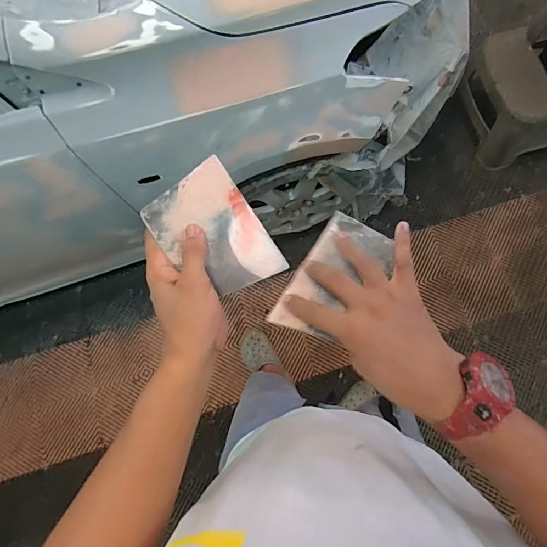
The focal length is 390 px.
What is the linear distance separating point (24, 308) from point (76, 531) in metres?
1.489

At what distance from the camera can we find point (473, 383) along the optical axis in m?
0.309

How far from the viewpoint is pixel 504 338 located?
1.347m

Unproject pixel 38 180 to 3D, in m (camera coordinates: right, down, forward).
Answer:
(-0.467, -0.197, 0.855)

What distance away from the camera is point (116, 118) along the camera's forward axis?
31.02 inches

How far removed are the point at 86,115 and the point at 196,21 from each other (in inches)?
10.82

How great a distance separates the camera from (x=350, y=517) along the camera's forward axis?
31.2 centimetres

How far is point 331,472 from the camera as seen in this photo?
0.370 meters

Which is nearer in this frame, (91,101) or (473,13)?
(91,101)

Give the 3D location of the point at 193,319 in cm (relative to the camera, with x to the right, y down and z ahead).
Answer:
(-6.8, 3.9, 37.4)

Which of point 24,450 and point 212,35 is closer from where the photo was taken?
point 212,35

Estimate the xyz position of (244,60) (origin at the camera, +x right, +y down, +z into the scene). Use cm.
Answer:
(-5.2, -43.6, 76.9)

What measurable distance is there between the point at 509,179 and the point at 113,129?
1.432 m

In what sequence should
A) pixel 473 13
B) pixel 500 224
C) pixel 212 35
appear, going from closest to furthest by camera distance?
pixel 212 35, pixel 500 224, pixel 473 13

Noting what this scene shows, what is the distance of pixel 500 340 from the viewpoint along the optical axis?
1.346 meters

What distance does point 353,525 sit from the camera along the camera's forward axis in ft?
0.995

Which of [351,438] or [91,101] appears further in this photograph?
[91,101]

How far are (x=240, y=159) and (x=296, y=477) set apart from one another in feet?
2.253

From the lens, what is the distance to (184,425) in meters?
0.393

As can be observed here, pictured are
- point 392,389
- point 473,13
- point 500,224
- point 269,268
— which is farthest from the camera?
point 473,13

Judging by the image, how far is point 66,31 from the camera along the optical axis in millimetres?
672

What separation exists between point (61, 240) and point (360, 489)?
993 mm

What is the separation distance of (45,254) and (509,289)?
154.0cm
